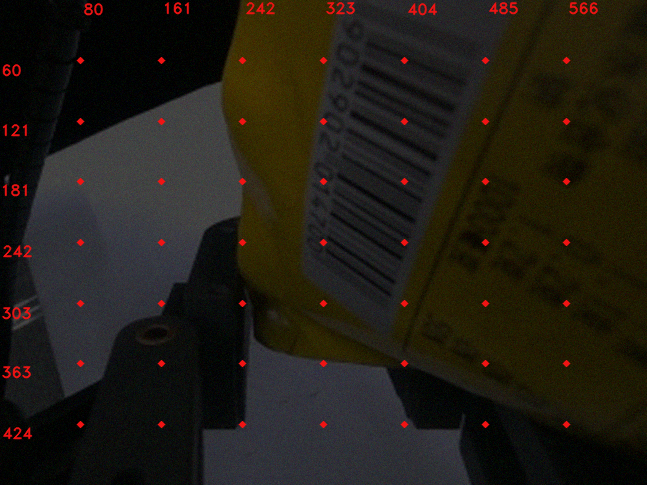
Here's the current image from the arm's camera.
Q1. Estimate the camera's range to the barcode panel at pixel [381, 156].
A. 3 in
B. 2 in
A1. B. 2 in

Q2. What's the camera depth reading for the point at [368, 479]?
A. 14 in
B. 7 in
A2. B. 7 in

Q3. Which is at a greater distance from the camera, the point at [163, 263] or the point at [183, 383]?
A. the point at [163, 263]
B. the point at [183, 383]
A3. A. the point at [163, 263]

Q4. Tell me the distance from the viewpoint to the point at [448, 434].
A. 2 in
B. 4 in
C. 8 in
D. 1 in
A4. C. 8 in

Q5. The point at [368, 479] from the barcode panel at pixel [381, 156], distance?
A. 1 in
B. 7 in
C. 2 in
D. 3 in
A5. B. 7 in

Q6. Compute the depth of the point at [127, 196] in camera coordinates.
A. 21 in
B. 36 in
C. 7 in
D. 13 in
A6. D. 13 in

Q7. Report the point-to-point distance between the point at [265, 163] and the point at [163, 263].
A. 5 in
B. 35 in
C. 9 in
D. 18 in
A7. C. 9 in

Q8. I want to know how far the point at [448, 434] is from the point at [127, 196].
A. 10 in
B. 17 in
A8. A. 10 in

